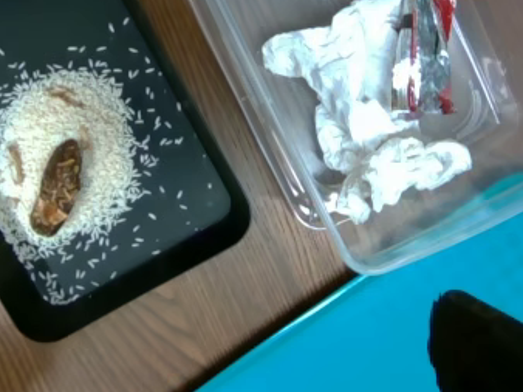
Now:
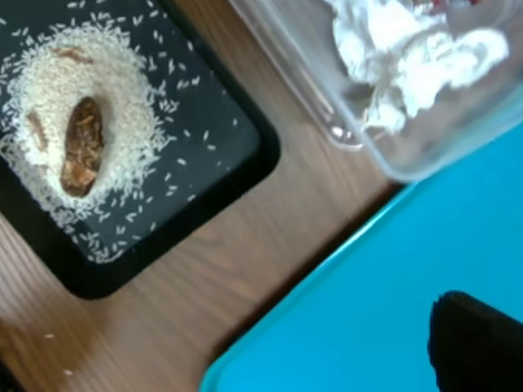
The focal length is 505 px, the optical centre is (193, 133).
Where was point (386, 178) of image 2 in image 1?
[343, 264]
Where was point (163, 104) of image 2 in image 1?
[143, 158]
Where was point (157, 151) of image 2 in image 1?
[129, 201]
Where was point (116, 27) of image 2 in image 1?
[111, 77]
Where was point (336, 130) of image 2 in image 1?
[303, 209]
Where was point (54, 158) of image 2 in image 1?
[28, 193]
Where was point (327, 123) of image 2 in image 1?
[296, 201]
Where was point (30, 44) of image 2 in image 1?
[24, 78]
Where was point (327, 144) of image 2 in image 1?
[293, 221]
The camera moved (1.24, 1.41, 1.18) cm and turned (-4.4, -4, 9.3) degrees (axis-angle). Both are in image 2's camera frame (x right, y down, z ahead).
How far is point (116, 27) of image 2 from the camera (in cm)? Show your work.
Match in image 1: (111, 77)
Lens distortion: small
Corrected for the turn = (111, 77) rotated by (4.4, 4, -9.3) degrees = (135, 49)
Shift in y = 49 − 27 = 22 px
Pixels from centre = 49 − 133 = -84 px
Depth = (focal length × move down − pixels from centre × move ahead) ÷ shift = (505 × 1.41 − (-84) × 1.18) ÷ 22 = (712.05 − (-99.12)) ÷ 22 = 811.17 ÷ 22 = 36.9 cm
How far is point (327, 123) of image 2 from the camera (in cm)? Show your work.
Match in image 1: (296, 201)
Lens distortion: small
Corrected for the turn = (296, 201) rotated by (4.4, 4, -9.3) degrees = (339, 142)
Shift in y = 142 − 123 = 19 px
Pixels from centre = 142 − 133 = 9 px
Depth = (focal length × move down − pixels from centre × move ahead) ÷ shift = (505 × 1.41 − 9 × 1.18) ÷ 19 = (712.05 − 10.62) ÷ 19 = 701.43 ÷ 19 = 36.9 cm
